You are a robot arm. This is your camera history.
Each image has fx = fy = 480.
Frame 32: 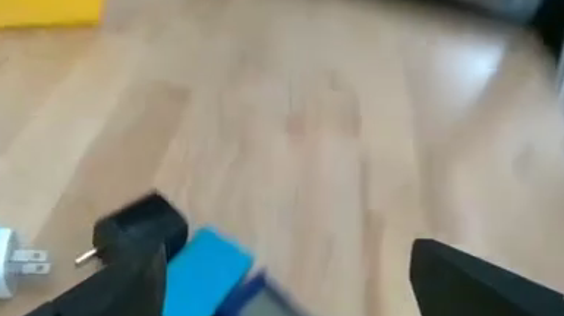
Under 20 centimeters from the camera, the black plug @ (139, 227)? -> Nope.
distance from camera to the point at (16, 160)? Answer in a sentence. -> The point at (16, 160) appears at a camera distance of 28.4 centimeters.
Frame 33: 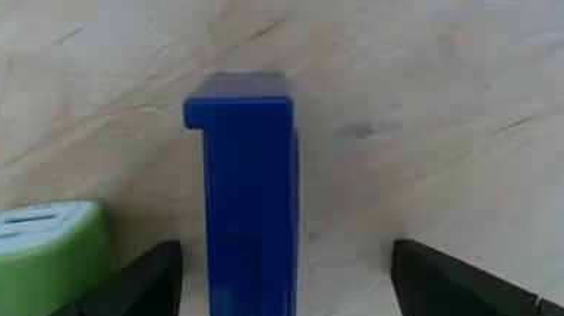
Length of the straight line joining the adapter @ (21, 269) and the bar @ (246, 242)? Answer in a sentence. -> The real-world distance between the adapter @ (21, 269) and the bar @ (246, 242) is approximately 3.9 centimeters.
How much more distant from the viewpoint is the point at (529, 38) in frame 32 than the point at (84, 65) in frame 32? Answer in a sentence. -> Behind the point at (84, 65) in frame 32, at a greater camera distance, sits the point at (529, 38) in frame 32, by 25.7 centimeters.
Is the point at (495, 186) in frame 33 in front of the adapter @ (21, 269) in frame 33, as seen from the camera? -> Nope.
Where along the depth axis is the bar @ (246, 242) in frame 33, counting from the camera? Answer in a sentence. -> Along the camera's viewing axis, the bar @ (246, 242) in frame 33 is 7.9 centimeters out.
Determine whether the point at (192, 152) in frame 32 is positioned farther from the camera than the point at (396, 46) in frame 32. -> Nope.
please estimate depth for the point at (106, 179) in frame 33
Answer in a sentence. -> The point at (106, 179) in frame 33 lies at roughly 11.3 centimeters from the camera.
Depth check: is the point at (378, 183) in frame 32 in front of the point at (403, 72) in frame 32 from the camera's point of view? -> Yep.
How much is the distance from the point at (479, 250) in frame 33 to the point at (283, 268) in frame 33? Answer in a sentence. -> The straight-line distance between the point at (479, 250) in frame 33 and the point at (283, 268) in frame 33 is 6.6 centimeters.
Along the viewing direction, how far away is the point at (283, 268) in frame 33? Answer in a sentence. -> The z-distance from the camera to the point at (283, 268) in frame 33 is 8.1 centimeters.
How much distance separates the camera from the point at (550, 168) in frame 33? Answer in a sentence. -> The distance between the lens and the point at (550, 168) in frame 33 is 11.8 centimeters.
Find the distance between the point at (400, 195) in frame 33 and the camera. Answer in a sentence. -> The point at (400, 195) in frame 33 appears at a camera distance of 11.8 centimeters.
